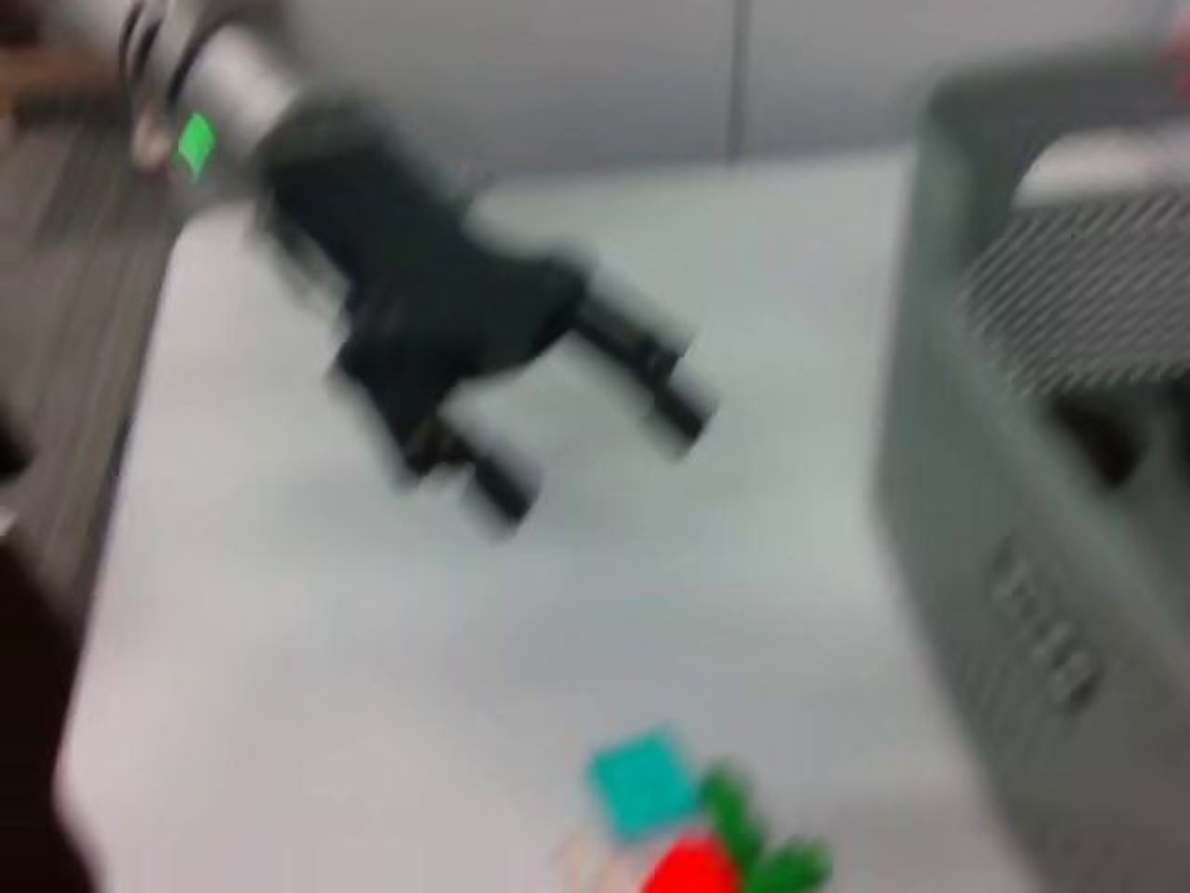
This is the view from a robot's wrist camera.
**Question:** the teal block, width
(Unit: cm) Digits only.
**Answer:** 3.3

